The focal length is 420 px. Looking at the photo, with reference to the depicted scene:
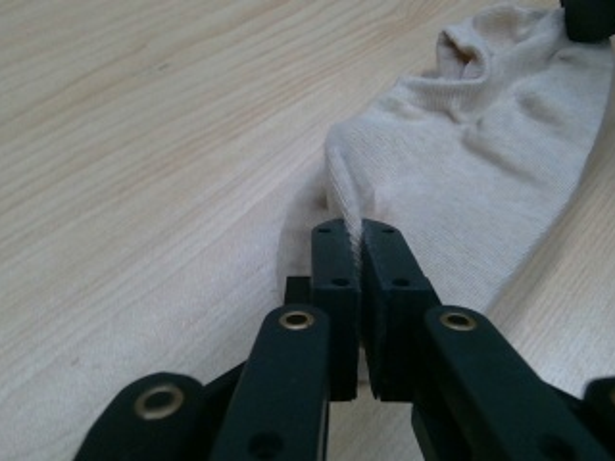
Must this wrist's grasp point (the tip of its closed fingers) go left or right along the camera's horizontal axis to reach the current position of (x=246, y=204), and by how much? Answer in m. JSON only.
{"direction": "left", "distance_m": 0.035}

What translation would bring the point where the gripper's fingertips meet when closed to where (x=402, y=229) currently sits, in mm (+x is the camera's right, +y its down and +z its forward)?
(21, -8, 26)

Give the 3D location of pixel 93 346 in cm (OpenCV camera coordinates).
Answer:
(-7.0, 3.8, 13.6)

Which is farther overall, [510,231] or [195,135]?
[195,135]

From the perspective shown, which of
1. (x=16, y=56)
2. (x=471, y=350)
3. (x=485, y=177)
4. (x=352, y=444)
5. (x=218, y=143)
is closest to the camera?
(x=471, y=350)

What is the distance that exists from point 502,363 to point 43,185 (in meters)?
0.177

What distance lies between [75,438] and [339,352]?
3.66 inches

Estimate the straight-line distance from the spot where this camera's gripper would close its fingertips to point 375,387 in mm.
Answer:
40

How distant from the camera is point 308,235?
0.530 feet

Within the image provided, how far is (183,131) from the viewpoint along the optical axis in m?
0.187

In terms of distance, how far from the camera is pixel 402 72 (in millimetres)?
216

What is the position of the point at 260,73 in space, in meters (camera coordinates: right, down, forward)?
(-0.024, -0.079, 0.210)

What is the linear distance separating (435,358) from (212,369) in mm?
88

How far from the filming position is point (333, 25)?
0.234 metres

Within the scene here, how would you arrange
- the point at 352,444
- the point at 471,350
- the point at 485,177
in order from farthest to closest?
the point at 485,177 → the point at 352,444 → the point at 471,350

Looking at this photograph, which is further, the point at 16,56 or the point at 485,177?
the point at 16,56

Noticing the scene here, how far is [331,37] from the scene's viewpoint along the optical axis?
9.00 inches

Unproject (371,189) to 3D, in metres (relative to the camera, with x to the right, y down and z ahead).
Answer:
(0.023, -0.015, 0.148)

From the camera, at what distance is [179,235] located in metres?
0.159

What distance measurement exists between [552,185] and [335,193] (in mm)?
89

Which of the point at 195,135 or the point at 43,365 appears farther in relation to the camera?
the point at 195,135

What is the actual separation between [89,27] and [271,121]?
121mm

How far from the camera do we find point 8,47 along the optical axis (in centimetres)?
21.2

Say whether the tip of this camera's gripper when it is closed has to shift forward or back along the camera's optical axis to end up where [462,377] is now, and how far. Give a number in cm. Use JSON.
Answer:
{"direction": "back", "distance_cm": 5.6}

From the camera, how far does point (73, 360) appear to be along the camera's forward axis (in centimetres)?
13.3

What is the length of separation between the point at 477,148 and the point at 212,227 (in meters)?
0.112

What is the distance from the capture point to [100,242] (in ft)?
0.511
